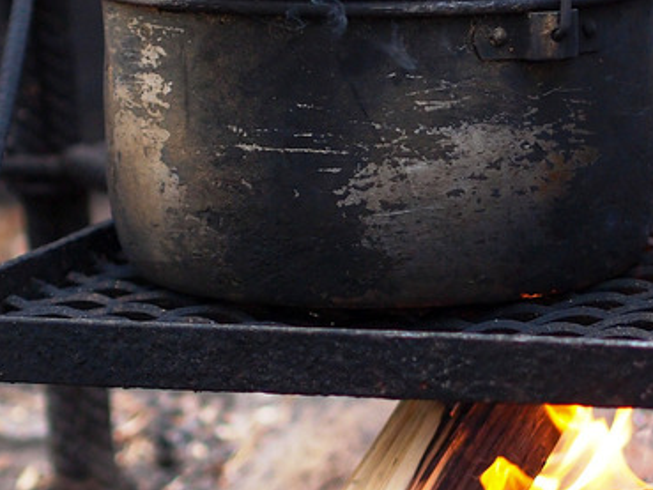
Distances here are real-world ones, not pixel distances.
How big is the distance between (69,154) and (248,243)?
1.21m

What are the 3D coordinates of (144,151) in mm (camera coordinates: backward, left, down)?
(-1983, 254, -131)

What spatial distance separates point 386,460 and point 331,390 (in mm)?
412

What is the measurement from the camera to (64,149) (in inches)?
121

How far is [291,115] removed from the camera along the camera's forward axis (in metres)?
1.83

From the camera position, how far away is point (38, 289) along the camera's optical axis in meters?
2.14

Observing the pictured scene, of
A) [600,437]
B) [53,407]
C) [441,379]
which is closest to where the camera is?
[441,379]

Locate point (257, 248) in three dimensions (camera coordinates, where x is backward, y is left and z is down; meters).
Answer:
(-1.89, 0.09, 0.00)

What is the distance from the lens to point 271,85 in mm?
1826

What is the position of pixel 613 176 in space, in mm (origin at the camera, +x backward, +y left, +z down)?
(-1932, -394, -95)

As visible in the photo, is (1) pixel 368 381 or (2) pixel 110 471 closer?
(1) pixel 368 381

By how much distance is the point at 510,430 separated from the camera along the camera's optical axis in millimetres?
2078

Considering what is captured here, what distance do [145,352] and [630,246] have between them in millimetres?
714

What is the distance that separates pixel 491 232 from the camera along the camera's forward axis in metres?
1.86

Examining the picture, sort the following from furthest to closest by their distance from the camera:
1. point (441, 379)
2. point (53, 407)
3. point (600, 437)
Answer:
point (53, 407), point (600, 437), point (441, 379)

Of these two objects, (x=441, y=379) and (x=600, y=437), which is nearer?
(x=441, y=379)

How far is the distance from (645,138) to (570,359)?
473 millimetres

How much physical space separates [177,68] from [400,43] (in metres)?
0.32

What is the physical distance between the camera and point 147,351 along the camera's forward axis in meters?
1.79

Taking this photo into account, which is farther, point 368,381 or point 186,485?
point 186,485

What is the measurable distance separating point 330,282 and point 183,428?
74.0 inches

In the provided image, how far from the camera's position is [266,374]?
5.79 ft

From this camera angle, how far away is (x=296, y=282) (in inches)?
74.4
